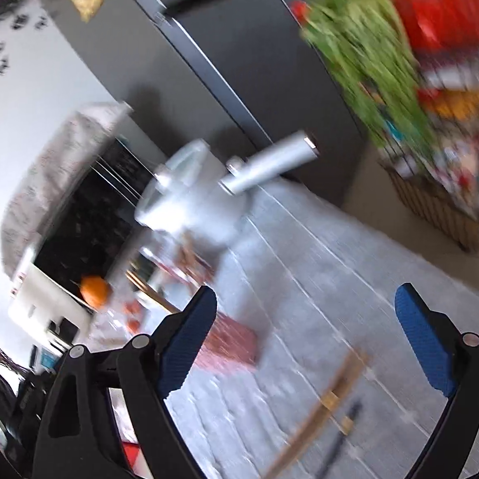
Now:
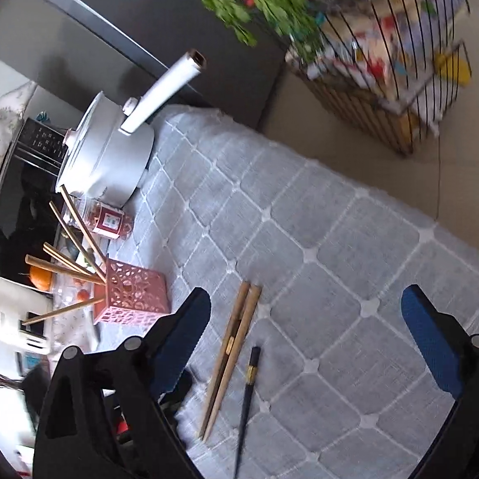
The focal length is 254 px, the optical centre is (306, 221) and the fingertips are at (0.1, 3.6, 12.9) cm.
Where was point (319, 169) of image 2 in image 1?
[424, 262]
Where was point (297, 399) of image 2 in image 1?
[390, 444]
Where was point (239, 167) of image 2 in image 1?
[352, 252]
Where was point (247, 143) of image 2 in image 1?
[359, 231]
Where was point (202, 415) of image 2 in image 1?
[273, 461]
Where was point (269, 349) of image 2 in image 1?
[370, 404]
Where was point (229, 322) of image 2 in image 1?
[331, 381]
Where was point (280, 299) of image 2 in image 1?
[389, 366]
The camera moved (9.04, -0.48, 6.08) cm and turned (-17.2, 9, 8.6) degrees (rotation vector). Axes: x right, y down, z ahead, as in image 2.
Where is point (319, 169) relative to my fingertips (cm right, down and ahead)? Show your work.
Same point in image 1: (424, 262)
Lens distortion: too large to triangulate
Depth by eye ≈ 25.5 cm
Right of the camera = (x - centre x) × depth / focal length = (319 - 306) × 25.5 / 254 = 1.3 cm
Down from the camera = (y - centre y) × depth / focal length = (169 - 221) × 25.5 / 254 = -5.2 cm
From the fingertips = (right, down, depth) - fingertips = (1.3, -5.2, 25.5) - (0.1, 3.6, 12.9) = (1.2, -8.8, 12.6) cm
Between the fingers? no
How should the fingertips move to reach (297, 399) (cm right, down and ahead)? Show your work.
Same point in image 1: (390, 444)
Lens distortion: too large to triangulate
Depth by eye ≈ 18.6 cm
Right of the camera ≈ -0.8 cm
Down from the camera ≈ 15.9 cm
From the fingertips = (right, down, depth) - fingertips = (-0.8, 15.9, 18.6) - (0.1, 3.6, 12.9) = (-0.9, 12.3, 5.7) cm
Between the fingers? no
